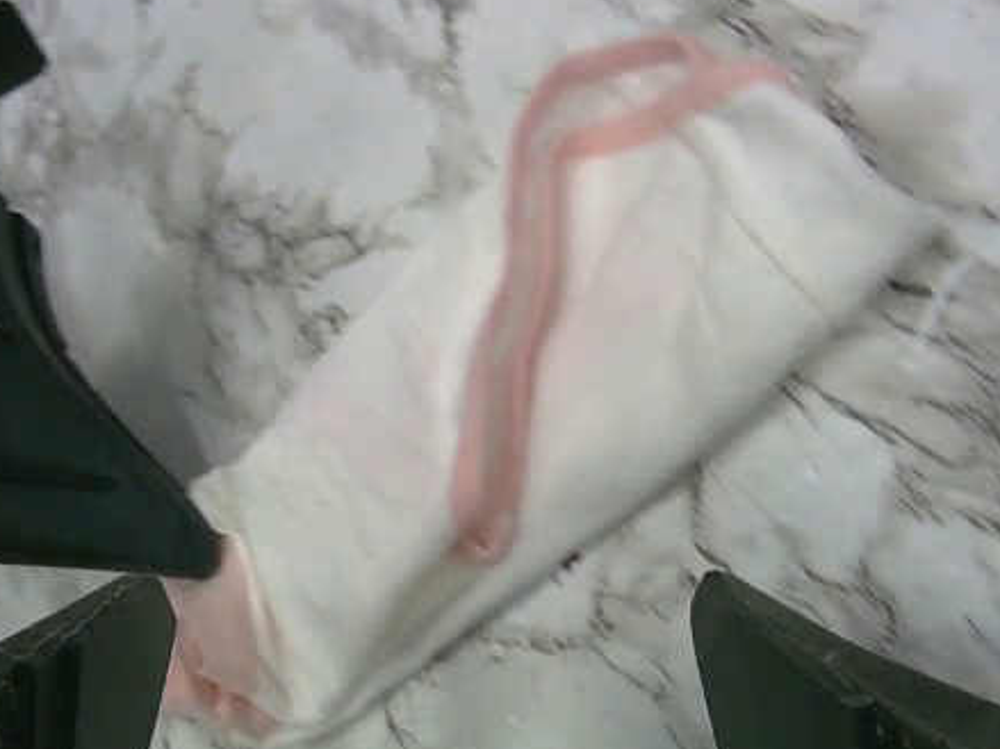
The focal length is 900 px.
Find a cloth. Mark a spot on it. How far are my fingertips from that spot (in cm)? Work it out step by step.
Where the fingertips would meet: pixel (429, 597), depth ≈ 14.9 cm
Cloth: pixel (682, 228), depth ≈ 19.6 cm
Ahead = object depth - fingertip depth = 19.6 - 14.9 = 4.7 cm
Right of the fingertips ≈ 5.3 cm
Down from the fingertips ≈ -7.5 cm
Straight-line distance = sqrt(ahead^2 + right^2 + down^2) = sqrt(4.7^2 + 5.3^2 + (-7.5)^2) = 10.3 cm
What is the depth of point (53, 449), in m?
0.239
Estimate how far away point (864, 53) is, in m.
0.195
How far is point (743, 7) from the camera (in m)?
0.215
